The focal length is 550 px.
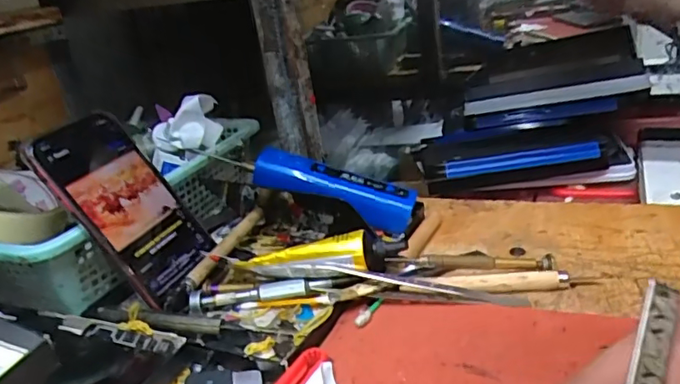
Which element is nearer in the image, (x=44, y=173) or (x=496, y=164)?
(x=44, y=173)

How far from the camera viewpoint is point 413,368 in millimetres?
300

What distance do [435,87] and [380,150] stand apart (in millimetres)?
142

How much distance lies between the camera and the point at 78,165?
14.32 inches

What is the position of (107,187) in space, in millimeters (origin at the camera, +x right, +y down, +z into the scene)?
(-154, -3, 369)

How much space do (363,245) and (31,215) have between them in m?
0.229

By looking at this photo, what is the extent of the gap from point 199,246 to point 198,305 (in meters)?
0.055

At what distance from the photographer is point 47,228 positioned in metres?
0.388

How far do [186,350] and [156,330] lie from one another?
0.098ft

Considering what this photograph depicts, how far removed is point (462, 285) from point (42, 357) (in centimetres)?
23.6

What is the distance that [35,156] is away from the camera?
0.341 m

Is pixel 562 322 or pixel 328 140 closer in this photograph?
pixel 562 322

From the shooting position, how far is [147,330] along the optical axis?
0.327m

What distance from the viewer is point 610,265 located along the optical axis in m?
0.362

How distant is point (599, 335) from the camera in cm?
29.3

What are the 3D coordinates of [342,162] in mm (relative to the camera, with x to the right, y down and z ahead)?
(3, -42, 790)

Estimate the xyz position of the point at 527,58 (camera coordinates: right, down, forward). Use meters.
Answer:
(0.215, -0.154, 0.638)

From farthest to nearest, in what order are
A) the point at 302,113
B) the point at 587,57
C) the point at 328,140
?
the point at 328,140 → the point at 587,57 → the point at 302,113

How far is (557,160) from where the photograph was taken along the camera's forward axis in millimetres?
489

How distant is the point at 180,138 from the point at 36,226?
4.87 inches

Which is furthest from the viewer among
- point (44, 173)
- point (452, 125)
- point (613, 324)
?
point (452, 125)

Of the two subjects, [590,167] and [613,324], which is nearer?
[613,324]

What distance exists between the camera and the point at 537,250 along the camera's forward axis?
0.392 meters
